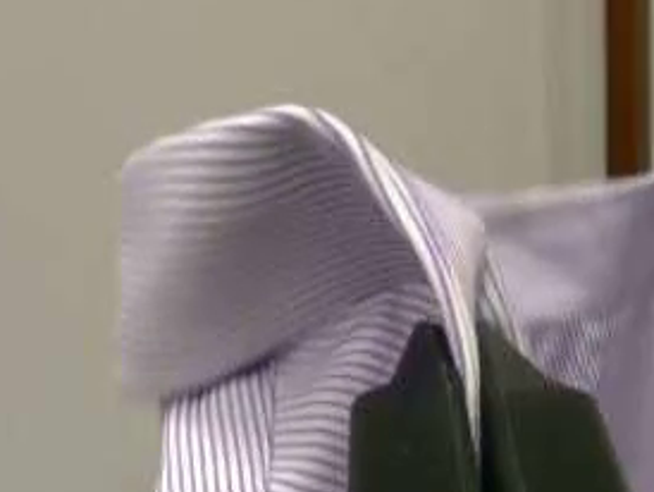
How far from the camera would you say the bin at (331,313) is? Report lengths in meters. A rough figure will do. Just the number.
Can't see any bin.
